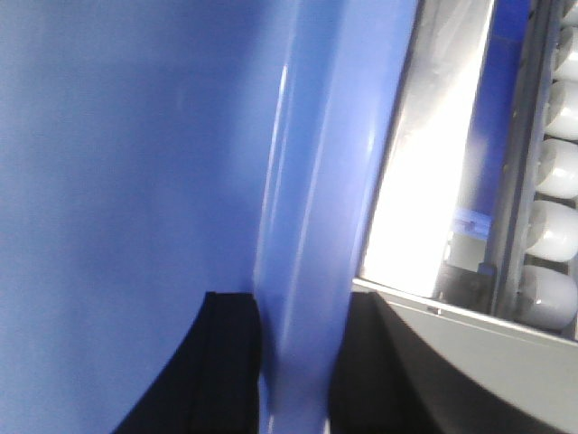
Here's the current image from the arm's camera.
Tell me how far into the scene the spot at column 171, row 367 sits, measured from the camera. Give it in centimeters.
about 8.0 centimeters
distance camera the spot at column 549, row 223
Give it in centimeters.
about 23.7 centimeters
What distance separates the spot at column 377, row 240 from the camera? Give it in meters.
about 0.206 meters
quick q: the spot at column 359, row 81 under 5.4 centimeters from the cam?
no
